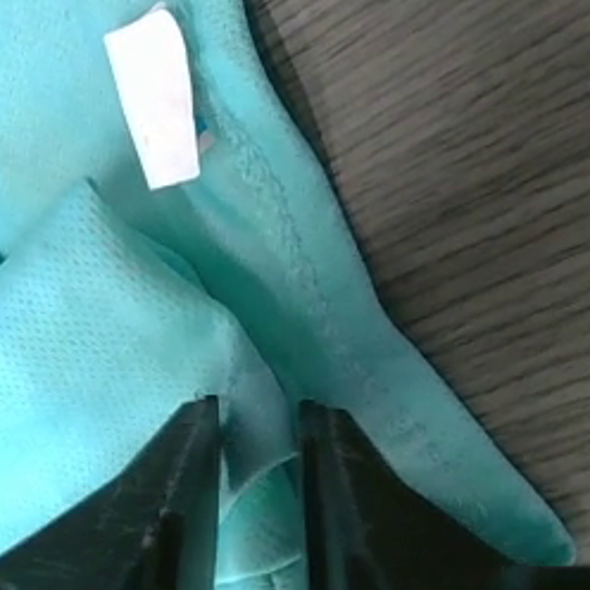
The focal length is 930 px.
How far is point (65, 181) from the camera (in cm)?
16.3
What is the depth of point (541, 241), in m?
0.132
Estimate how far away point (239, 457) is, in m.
0.148
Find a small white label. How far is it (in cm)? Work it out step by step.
Position in the image: (146, 51)
Edge pixels: (138, 20), (181, 181)
Apparent size = sqrt((181 - 138)**2 + (181 - 20)**2) = 167 px
Real size ~ 2.5 cm
Distance from the camera = focal length * real size / apparent size = 930 * 2.5 / 167 = 13.9 cm
